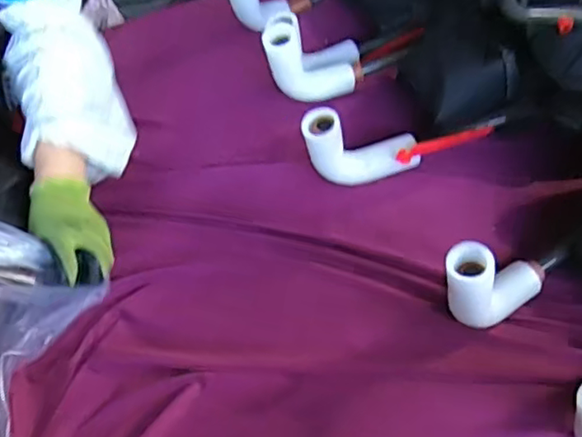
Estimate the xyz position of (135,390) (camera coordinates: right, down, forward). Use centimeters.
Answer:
(-19.9, 22.0, 79.0)

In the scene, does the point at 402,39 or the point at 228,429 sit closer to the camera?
the point at 228,429

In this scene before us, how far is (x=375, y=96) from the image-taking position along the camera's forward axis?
1.007 meters

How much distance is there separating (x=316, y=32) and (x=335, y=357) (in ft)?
2.073

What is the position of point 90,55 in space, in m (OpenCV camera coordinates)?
(-0.267, -0.217, 0.821)

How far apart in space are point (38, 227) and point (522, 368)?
23.98 inches

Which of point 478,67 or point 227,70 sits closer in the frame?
point 478,67

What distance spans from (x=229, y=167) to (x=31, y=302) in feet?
1.183

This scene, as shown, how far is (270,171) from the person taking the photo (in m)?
0.946

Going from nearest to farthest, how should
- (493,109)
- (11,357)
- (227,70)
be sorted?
(11,357), (493,109), (227,70)

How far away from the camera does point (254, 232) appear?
0.927 m

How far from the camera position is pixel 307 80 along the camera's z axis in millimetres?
947

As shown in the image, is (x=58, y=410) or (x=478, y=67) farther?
(x=478, y=67)

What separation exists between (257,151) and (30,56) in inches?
14.94

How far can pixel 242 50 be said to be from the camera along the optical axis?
1038 mm

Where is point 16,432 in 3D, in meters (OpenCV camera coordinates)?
(-0.317, 0.247, 0.712)

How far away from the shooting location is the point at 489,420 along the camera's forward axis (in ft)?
2.325

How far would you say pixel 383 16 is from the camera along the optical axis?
1.065m

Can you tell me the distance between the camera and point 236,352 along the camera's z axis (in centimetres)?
83.5

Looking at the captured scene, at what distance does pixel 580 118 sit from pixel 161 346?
676 millimetres

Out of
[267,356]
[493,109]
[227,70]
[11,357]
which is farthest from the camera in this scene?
[227,70]

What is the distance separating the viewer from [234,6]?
3.339 ft

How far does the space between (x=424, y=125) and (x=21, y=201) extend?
1.893ft
